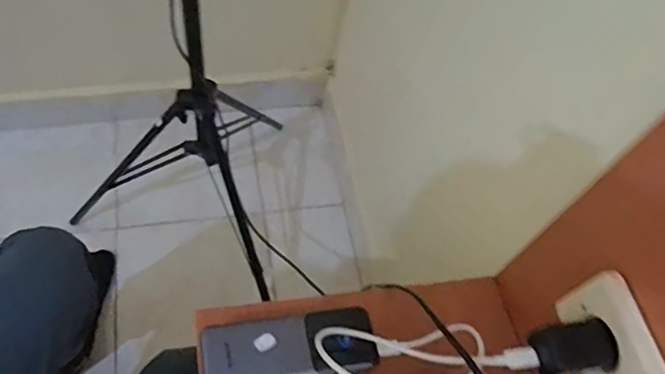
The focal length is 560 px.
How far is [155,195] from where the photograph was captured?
3.814 ft

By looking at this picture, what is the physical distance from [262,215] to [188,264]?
176 millimetres

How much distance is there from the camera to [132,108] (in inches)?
49.03

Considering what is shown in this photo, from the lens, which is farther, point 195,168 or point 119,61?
point 195,168

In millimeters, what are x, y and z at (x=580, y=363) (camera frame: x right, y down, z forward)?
(165, 119, 406)

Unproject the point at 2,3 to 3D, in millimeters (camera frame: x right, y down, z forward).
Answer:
(-501, -279, 779)

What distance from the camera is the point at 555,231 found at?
1.562 feet

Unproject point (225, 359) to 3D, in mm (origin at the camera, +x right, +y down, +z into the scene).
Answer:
(-88, 140, 448)

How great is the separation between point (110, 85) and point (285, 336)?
0.838 meters

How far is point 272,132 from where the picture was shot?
4.115 feet

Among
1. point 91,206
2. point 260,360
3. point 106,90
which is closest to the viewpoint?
point 260,360

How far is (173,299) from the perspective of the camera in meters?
1.058

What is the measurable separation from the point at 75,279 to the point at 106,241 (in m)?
0.555

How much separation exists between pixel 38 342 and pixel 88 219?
2.012 ft

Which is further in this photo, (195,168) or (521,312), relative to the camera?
(195,168)

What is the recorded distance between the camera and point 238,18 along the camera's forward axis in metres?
1.027

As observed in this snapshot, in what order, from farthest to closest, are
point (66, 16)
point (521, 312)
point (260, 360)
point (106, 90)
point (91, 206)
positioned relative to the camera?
point (106, 90)
point (91, 206)
point (66, 16)
point (521, 312)
point (260, 360)

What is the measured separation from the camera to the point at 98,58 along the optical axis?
3.318ft

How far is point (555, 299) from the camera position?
47.1 cm

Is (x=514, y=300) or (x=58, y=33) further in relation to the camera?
(x=58, y=33)

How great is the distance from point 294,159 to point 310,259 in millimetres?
266

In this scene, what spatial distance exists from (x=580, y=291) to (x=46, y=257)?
0.468m

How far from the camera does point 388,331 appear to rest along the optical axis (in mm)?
502
